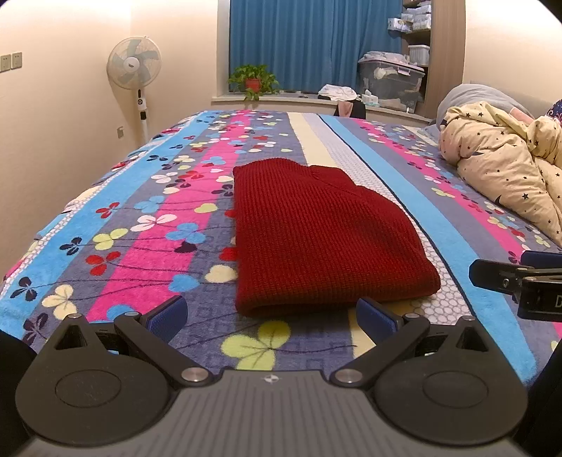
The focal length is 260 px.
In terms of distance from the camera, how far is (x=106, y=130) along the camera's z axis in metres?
1.629

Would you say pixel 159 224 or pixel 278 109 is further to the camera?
pixel 278 109

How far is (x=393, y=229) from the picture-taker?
307mm

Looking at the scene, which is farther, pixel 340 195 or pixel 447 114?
pixel 447 114

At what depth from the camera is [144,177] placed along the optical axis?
62.7 centimetres

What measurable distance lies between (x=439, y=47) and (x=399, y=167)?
1.993 meters

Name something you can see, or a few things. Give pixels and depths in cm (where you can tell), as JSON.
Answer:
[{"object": "star duvet", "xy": [509, 168]}, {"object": "bed", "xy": [140, 246], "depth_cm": 38.7}, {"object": "red knit garment", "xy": [316, 239], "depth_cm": 29.4}]

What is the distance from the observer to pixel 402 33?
2.003m

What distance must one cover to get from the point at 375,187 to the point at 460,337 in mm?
613

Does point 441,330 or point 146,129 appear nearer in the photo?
point 441,330

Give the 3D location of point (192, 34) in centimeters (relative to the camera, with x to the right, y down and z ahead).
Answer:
(-67.0, -163.9, 160.6)

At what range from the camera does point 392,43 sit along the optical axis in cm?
213.9

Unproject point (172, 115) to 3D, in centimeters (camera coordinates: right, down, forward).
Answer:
(-87.5, -102.7, 197.4)

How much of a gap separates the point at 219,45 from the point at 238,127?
1362mm

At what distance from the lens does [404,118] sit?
6.574 feet

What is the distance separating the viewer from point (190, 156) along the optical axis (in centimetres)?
77.8

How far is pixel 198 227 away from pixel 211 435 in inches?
16.63

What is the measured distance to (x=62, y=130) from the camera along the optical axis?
3.772 ft
